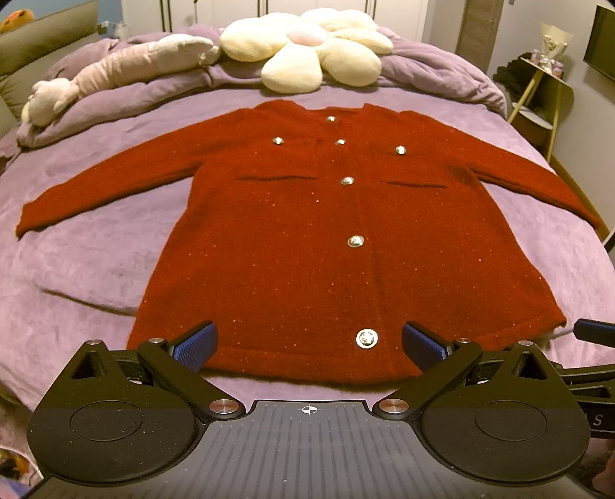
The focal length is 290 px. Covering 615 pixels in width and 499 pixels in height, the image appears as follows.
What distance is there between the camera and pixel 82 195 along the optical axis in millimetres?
375

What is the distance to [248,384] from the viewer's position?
9.10 inches

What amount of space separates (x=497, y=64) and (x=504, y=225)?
3.170 m

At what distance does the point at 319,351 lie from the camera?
24.1cm

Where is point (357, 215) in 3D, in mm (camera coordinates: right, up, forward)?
(59, 44, 338)

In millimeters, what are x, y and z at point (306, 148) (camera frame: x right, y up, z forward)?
(-2, 170, 446)

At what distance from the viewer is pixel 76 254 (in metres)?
0.302

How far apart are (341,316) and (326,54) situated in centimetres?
73.0

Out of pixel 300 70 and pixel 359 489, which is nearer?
pixel 359 489

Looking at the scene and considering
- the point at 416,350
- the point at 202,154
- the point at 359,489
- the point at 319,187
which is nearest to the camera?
the point at 359,489

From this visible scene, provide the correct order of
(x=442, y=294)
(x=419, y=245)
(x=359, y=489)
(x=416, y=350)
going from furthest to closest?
(x=419, y=245) > (x=442, y=294) > (x=416, y=350) > (x=359, y=489)

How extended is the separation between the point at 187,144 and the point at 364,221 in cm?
34.7

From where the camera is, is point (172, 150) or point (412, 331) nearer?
point (412, 331)

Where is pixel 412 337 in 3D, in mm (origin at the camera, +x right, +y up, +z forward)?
(48, -39, 122)

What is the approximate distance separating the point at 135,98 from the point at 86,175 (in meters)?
0.340

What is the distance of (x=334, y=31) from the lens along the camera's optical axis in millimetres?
708

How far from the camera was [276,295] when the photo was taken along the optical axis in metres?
0.271

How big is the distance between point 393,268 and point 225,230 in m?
0.190

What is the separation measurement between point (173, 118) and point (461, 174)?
0.616 m

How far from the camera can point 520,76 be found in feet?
4.860

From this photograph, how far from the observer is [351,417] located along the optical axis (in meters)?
0.058

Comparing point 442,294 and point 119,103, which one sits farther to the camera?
point 119,103

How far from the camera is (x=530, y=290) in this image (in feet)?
0.879
